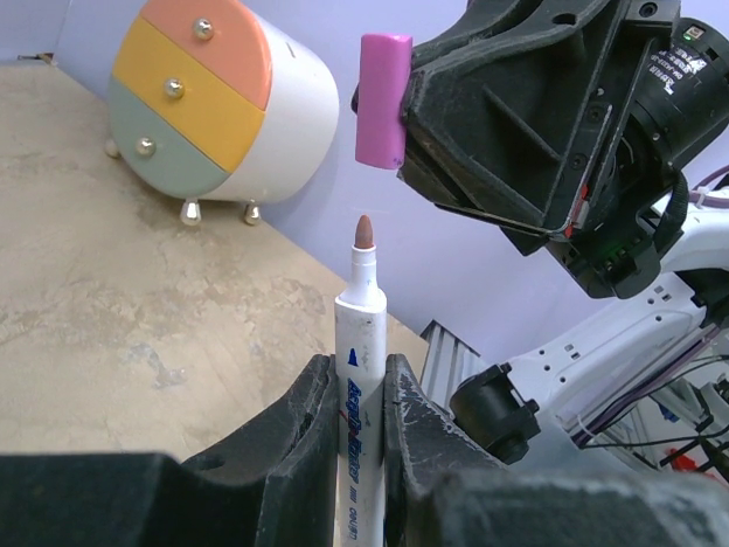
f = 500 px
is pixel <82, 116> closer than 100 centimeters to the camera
Yes.

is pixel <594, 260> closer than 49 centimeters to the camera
Yes.

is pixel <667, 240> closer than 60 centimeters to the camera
Yes.

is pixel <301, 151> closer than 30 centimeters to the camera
No.

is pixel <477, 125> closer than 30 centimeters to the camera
Yes.

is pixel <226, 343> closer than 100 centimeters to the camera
Yes.

